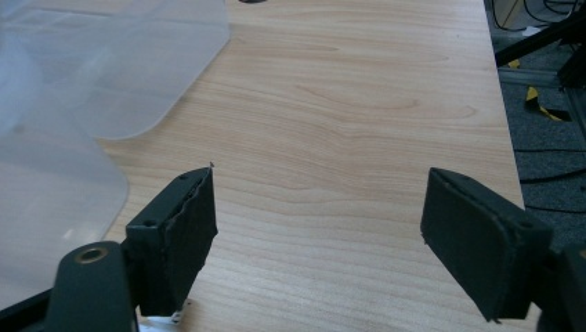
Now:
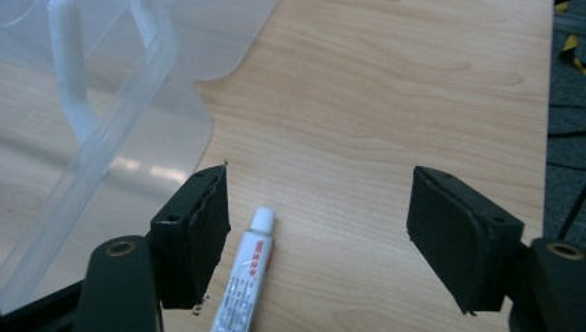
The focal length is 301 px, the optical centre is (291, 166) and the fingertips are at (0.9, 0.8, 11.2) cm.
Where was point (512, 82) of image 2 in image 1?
[465, 114]
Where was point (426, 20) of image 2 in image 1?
[366, 64]
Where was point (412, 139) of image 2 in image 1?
[361, 185]
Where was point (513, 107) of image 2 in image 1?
[472, 139]
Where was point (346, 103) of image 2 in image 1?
[283, 152]
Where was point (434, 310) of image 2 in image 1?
out of view
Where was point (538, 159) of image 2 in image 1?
[514, 196]
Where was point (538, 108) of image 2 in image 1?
[500, 139]
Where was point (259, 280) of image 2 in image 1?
out of view
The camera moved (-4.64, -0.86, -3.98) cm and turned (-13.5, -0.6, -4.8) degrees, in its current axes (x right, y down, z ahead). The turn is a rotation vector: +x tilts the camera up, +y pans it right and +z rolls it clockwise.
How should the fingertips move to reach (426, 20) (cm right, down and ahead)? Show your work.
Same point in image 1: (366, 64)
Lens distortion: small
Without the rotation = (366, 64) rotated by (13.5, 0.6, 4.8) degrees = (391, -16)
Disparity in y = -16 - 20 = -36 px
Pixels from centre = -16 - 166 = -182 px
Depth = (focal length * move down - pixels from centre * move ahead) / disparity = (301 * (-0.86) - (-182) * (-3.98)) / (-36) = (-258.86 - 724.36) / (-36) = -983.22 / (-36) = 27.3 cm
Right of the camera ≈ 12.3 cm
Down from the camera ≈ -13.4 cm
From the fingertips = (right, down, depth) - fingertips = (12.3, -13.4, 27.3) - (0.9, 0.8, 11.2) = (11.4, -14.2, 16.1) cm
Between the fingers? no
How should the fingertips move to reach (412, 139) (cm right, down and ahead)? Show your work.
Same point in image 1: (361, 185)
Lens distortion: small
Without the rotation = (361, 185) rotated by (13.5, 0.6, 4.8) degrees = (366, 120)
Disparity in x = 366 - 412 = -46 px
Pixels from centre = 366 - 291 = 75 px
Depth = (focal length * move right - pixels from centre * move ahead) / disparity = (301 * (-4.64) - 75 * (-3.98)) / (-46) = (-1396.64 - (-298.5)) / (-46) = -1098.14 / (-46) = 23.9 cm
Right of the camera = (x - centre x) * depth / focal length = (412 - 291) * 23.9 / 301 = 9.6 cm
Down from the camera = (y - centre y) * depth / focal length = (139 - 166) * 23.9 / 301 = -2.1 cm
From the fingertips = (right, down, depth) - fingertips = (9.6, -2.1, 23.9) - (0.9, 0.8, 11.2) = (8.7, -2.9, 12.7) cm
Between the fingers? no
